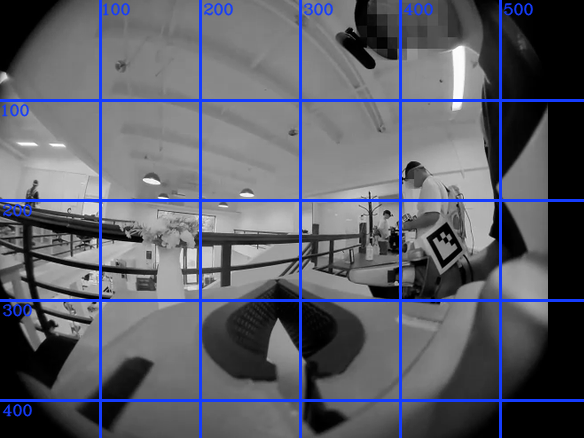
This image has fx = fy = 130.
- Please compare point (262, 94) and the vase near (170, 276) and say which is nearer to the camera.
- the vase near (170, 276)
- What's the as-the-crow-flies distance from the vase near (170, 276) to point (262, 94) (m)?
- 3.20 m
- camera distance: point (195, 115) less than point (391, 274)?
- no
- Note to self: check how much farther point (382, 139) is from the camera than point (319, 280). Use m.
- 1.55 m
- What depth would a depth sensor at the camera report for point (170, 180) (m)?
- 5.08 m
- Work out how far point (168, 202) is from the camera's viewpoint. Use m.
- 5.15 m
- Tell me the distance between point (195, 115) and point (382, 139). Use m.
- 4.58 m
